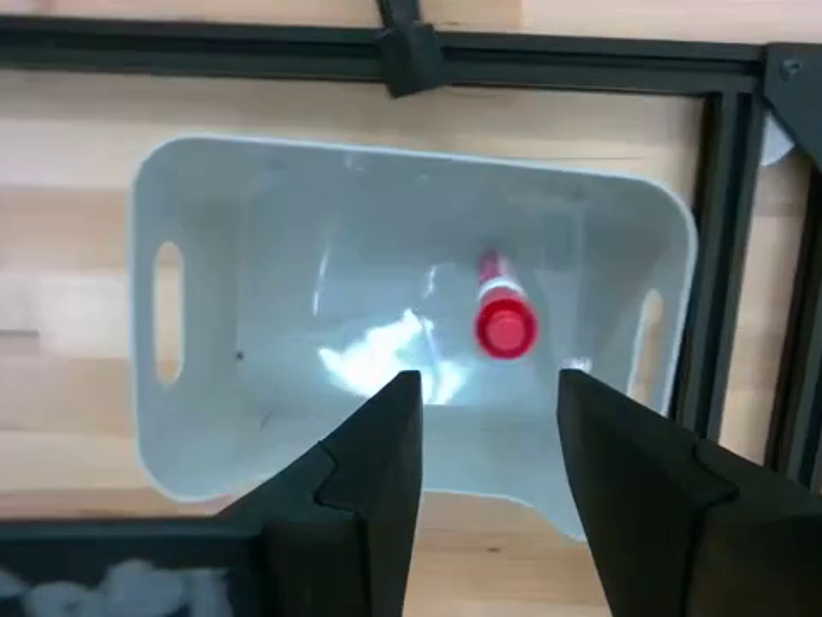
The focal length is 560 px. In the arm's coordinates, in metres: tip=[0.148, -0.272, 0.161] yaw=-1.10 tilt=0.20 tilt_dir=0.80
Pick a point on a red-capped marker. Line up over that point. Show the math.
Red-capped marker: at (502, 323)
Going straight down, the gripper lands at: (499, 343)
Gap right in the picture ≈ 0.000 m
Gap up in the picture ≈ 0.005 m
Picture right, in the arm's axes = (cos(yaw), sin(yaw)) = (cos(-1.10), sin(-1.10)) = (0.454, -0.891)
Picture up, in the arm's axes = (-sin(yaw), cos(yaw)) = (0.891, 0.454)
Move = gap right · picture right + gap up · picture up = 0.000 · (0.454, -0.891) + 0.005 · (0.891, 0.454) = (0.004, 0.002) m
Goal = tip + move = (0.148, -0.272) + (0.004, 0.002) = (0.152, -0.270) m
Length of the move = √(0.004² + 0.002²) = 0.004 m
Already lined up (within 0.02 m)? 0.004 < 0.02, so yes
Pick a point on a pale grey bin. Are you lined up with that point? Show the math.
Pale grey bin: at (213, 204)
Going straight down, the gripper lands at: (499, 343)
Gap right in the picture ≈ -0.123 m
Gap up in the picture ≈ 0.039 m
Picture right, in the arm's axes = (cos(yaw), sin(yaw)) = (cos(-1.10), sin(-1.10)) = (0.454, -0.891)
Picture up, in the arm's axes = (-sin(yaw), cos(yaw)) = (0.891, 0.454)
Move = gap right · picture right + gap up · picture up = -0.123 · (0.454, -0.891) + 0.039 · (0.891, 0.454) = (-0.021, 0.127) m
Goal = tip + move = (0.148, -0.272) + (-0.021, 0.127) = (0.127, -0.145) m
Length of the move = √((-0.021)² + 0.127²) = 0.129 m
Lined up (within 0.02 m)? 0.129 ≥ 0.02, so no
